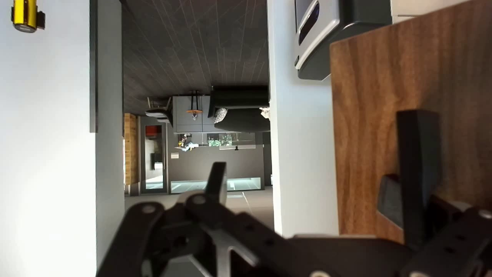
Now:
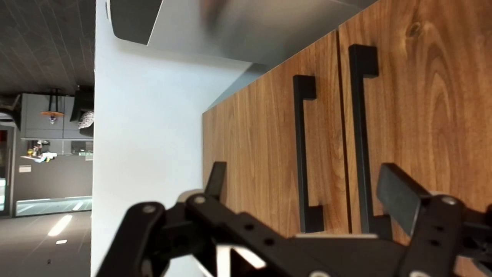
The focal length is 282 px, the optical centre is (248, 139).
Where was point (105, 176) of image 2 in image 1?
[286, 190]
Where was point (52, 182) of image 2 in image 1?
[194, 167]
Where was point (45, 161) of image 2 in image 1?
[189, 150]
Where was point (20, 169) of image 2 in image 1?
[172, 156]
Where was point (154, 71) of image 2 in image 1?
[320, 97]
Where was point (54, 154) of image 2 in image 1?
[196, 145]
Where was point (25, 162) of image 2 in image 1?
[174, 150]
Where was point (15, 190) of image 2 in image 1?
[169, 172]
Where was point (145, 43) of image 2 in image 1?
[322, 79]
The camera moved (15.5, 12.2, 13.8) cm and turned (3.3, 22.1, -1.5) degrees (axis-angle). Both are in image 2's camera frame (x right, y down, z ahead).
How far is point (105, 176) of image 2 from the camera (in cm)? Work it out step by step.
In image 1: (286, 190)
Lens distortion: small
With the camera's turn undone = (286, 190) rotated by (-3.3, -22.1, 1.5) degrees = (174, 208)
Shift in x = 174 - 105 = 69 px
Pixels from centre = 174 - 248 = -74 px
Depth = (focal length * move right - pixels from centre * move ahead) / shift = (282 * 15.5 - (-74) * 13.8) / 69 = (4371 - (-1021.2)) / 69 = 5392.2 / 69 = 78.1 cm
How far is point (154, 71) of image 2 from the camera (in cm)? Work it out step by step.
In image 1: (320, 97)
Lens distortion: small
With the camera's turn undone = (320, 97) rotated by (-3.3, -22.1, 1.5) degrees = (210, 115)
Shift in x = 210 - 154 = 56 px
Pixels from centre = 210 - 248 = -38 px
Depth = (focal length * move right - pixels from centre * move ahead) / shift = (282 * 15.5 - (-38) * 13.8) / 56 = (4371 - (-524.4)) / 56 = 4895.4 / 56 = 87.4 cm
